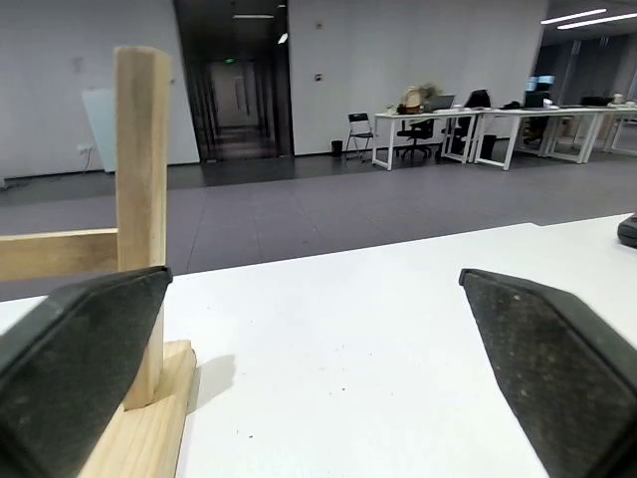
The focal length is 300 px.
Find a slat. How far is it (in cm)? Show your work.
Position in the image: (50, 254)
Endpoints: (56, 232), (60, 274)
Size in pixels = √((60 - 56)² + (274 - 232)²) = 42 px
Real size ≈ 3.0 cm
Distance from the camera = focal length × real size / size in pixels = 300 × 3.0 / 42 = 21.4 cm
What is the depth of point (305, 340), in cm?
30.2
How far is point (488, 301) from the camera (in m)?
0.08
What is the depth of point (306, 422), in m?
0.22
